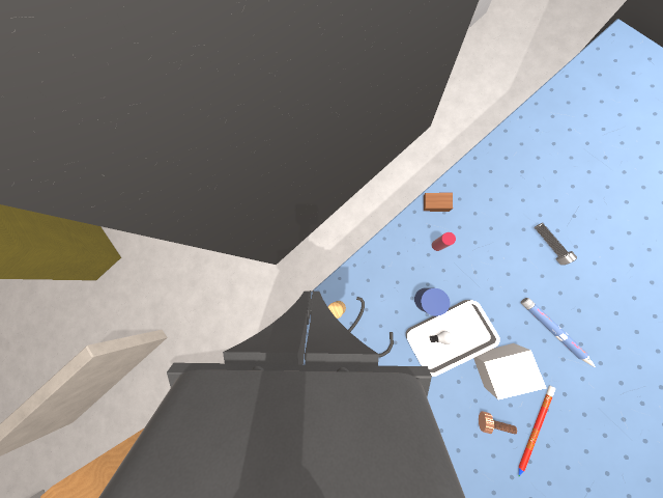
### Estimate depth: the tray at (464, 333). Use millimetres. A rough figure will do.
452

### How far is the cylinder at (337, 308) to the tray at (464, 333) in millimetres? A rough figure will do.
226

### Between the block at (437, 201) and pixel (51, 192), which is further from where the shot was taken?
block at (437, 201)

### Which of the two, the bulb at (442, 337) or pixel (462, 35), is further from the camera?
pixel (462, 35)

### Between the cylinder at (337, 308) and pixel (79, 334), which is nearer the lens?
cylinder at (337, 308)

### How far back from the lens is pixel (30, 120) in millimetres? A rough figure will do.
273

